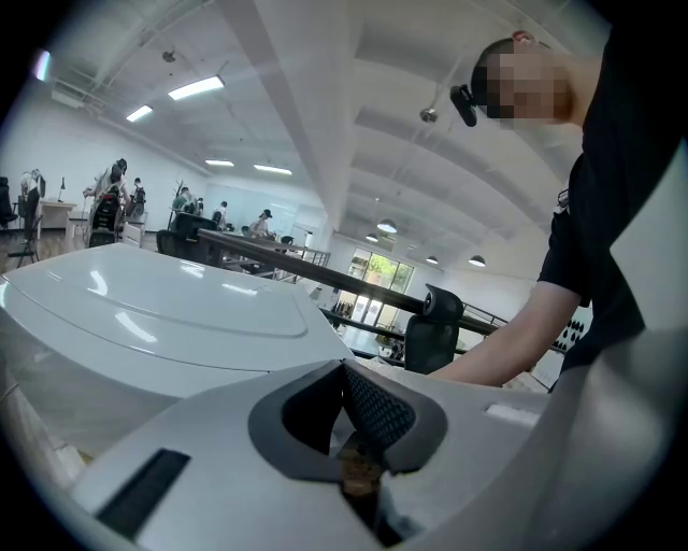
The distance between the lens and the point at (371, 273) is 5.84 m.
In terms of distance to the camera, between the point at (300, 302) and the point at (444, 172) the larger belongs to the point at (444, 172).
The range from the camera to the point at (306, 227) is 5.08 m.
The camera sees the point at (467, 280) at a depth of 5.22 m.
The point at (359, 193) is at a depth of 4.94 m.
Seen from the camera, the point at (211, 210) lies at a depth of 4.69 m.
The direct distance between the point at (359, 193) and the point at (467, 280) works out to 5.00 m.
